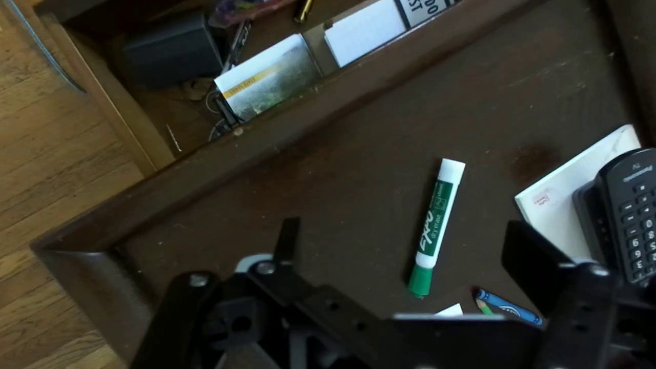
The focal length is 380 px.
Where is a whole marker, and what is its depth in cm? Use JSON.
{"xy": [438, 220], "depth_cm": 31.1}
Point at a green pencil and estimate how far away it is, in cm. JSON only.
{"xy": [483, 305], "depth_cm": 35.0}
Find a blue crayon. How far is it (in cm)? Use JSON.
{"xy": [509, 305], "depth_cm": 35.0}
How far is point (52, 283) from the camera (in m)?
0.938
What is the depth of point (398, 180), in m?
0.318
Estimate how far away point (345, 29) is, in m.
0.358
